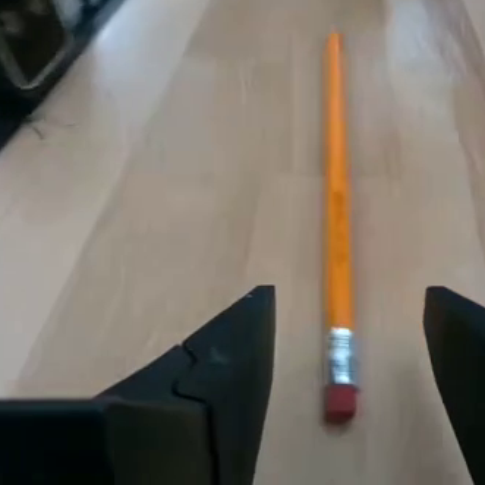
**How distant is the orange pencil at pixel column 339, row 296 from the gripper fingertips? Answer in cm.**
1.7 centimetres

